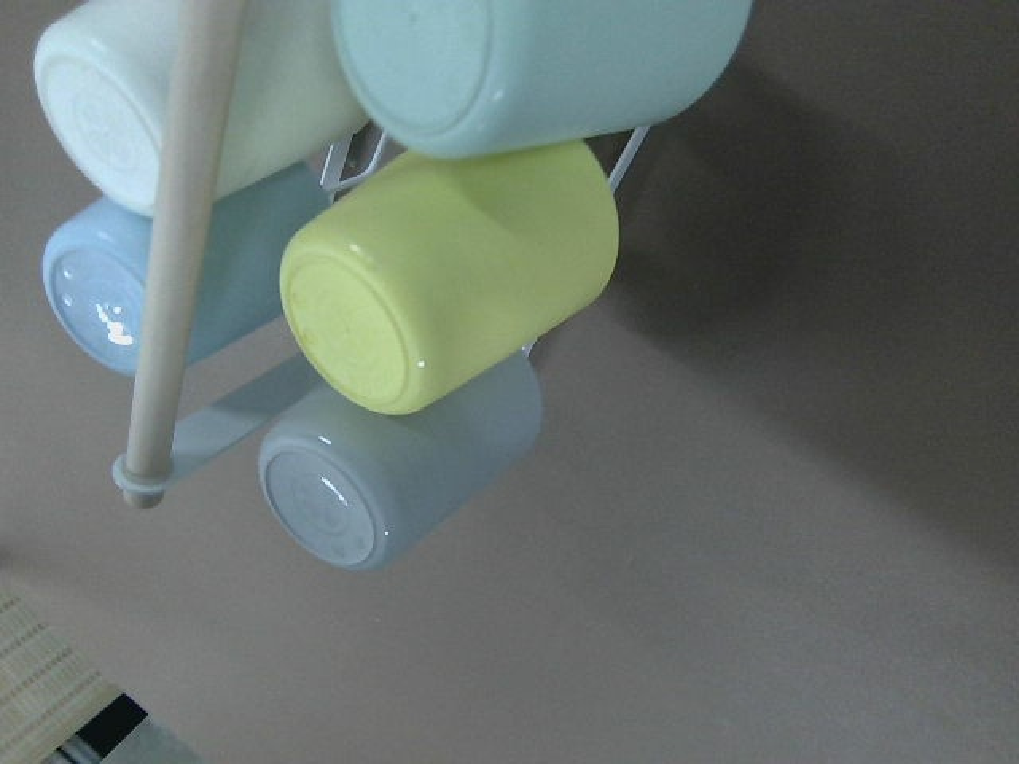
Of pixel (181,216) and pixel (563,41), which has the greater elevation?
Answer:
pixel (181,216)
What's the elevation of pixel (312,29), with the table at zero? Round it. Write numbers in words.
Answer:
fourteen centimetres
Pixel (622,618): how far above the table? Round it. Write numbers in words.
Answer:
zero centimetres
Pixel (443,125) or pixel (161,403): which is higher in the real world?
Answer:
pixel (161,403)
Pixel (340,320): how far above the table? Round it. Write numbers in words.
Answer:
seventeen centimetres
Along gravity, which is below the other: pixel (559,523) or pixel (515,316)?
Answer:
pixel (559,523)
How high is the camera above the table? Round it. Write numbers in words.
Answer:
thirty centimetres
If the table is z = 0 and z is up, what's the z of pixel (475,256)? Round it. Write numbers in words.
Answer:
fifteen centimetres
